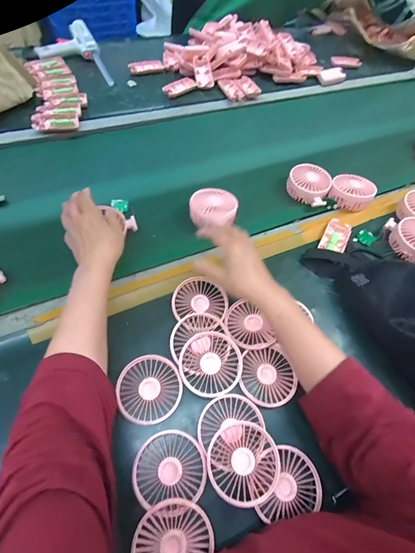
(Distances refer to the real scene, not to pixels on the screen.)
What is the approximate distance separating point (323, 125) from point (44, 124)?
759 millimetres

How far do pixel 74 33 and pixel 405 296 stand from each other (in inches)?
42.18

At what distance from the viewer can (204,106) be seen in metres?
0.779

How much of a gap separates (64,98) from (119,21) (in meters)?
2.069

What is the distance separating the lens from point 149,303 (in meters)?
0.484

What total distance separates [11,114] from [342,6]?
1.199 meters

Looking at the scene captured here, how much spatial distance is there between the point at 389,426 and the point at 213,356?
0.720 feet

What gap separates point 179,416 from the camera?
0.409 m

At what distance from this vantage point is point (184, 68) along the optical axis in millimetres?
817

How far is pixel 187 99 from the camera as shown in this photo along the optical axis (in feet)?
2.582

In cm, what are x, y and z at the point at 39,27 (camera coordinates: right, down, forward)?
(-112.5, -167.2, 202.8)

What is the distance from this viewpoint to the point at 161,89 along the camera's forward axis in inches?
30.83

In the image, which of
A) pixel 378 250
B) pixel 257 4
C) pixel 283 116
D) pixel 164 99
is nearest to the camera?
pixel 378 250

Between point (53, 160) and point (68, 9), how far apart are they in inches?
85.91

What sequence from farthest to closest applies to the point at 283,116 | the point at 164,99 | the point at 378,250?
the point at 283,116 → the point at 164,99 → the point at 378,250

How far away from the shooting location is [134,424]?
391mm

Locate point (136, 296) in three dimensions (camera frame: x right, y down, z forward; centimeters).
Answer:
(-11.3, 3.2, 47.8)

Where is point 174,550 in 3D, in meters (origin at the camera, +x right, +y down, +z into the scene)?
(-0.036, 0.299, 0.329)

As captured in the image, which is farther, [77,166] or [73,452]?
[77,166]

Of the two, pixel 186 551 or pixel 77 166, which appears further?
pixel 77 166

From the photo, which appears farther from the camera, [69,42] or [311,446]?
[69,42]

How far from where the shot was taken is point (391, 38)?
107.2 cm

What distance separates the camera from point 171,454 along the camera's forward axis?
381 mm
